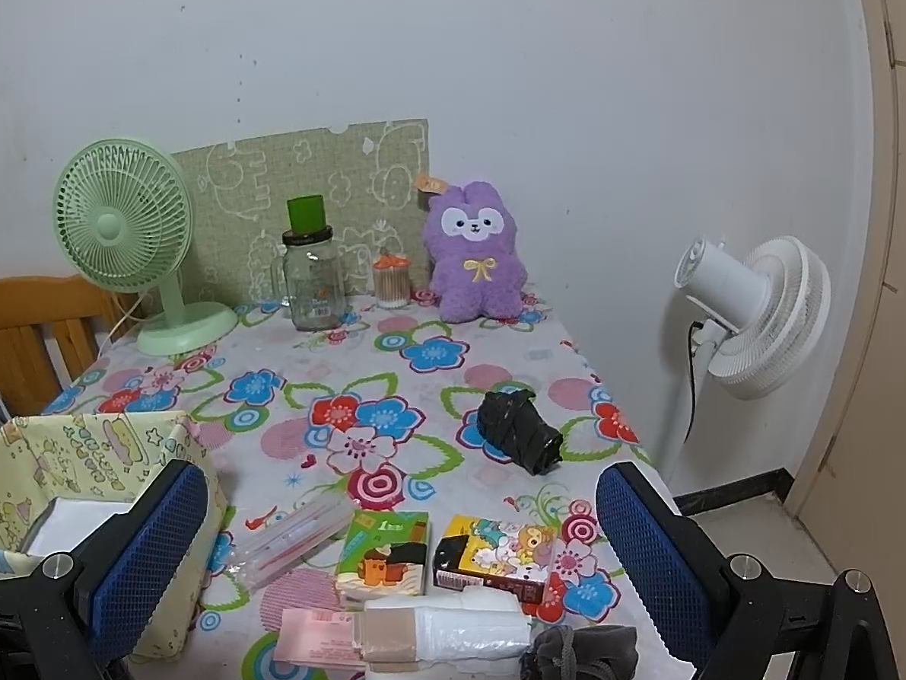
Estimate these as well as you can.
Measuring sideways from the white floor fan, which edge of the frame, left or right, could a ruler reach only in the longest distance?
left

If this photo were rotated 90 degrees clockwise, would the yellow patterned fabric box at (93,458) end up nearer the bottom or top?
top

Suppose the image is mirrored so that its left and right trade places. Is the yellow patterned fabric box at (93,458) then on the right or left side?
right

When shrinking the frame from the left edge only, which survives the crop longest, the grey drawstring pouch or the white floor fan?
the white floor fan

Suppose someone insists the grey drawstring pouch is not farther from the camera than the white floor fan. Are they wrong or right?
right

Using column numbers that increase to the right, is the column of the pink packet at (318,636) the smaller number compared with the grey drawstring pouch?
yes

